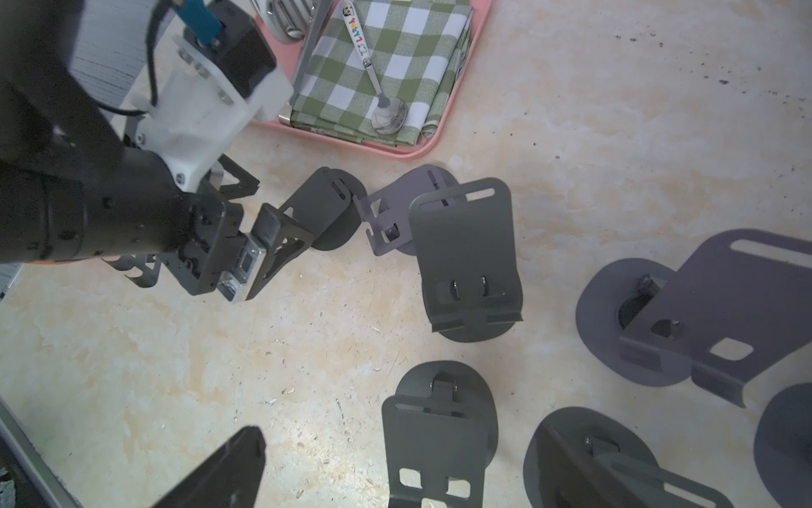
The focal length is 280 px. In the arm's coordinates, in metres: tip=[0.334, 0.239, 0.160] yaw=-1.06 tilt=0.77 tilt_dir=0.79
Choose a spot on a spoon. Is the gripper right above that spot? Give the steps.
Spoon: pixel (390, 110)
Where the gripper would land: (432, 402)
Gap right in the picture ≈ -0.046 m
Gap up in the picture ≈ 0.241 m
Picture right, in the arm's axes = (cos(yaw), sin(yaw)) = (cos(-1.06), sin(-1.06)) = (0.489, -0.872)
Picture up, in the arm's axes = (-sin(yaw), cos(yaw)) = (0.872, 0.489)
Move = gap right × picture right + gap up × picture up = -0.046 × (0.489, -0.872) + 0.241 × (0.872, 0.489) = (0.188, 0.158) m
Target = tip + move = (0.334, 0.239) + (0.188, 0.158) = (0.522, 0.397) m
Distance to move = √(0.188² + 0.158²) = 0.246 m
Lined up (within 0.02 m)? 0.246 ≥ 0.02, so no
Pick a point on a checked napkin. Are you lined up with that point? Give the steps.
Checked napkin: pixel (418, 34)
Where the gripper would land: (432, 402)
Gap right in the picture ≈ -0.017 m
Gap up in the picture ≈ 0.329 m
Picture right, in the arm's axes = (cos(yaw), sin(yaw)) = (cos(-1.06), sin(-1.06)) = (0.489, -0.872)
Picture up, in the arm's axes = (-sin(yaw), cos(yaw)) = (0.872, 0.489)
Move = gap right × picture right + gap up × picture up = -0.017 × (0.489, -0.872) + 0.329 × (0.872, 0.489) = (0.279, 0.176) m
Target = tip + move = (0.334, 0.239) + (0.279, 0.176) = (0.613, 0.415) m
Distance to move = √(0.279² + 0.176²) = 0.330 m
Lined up (within 0.02 m)? 0.330 ≥ 0.02, so no
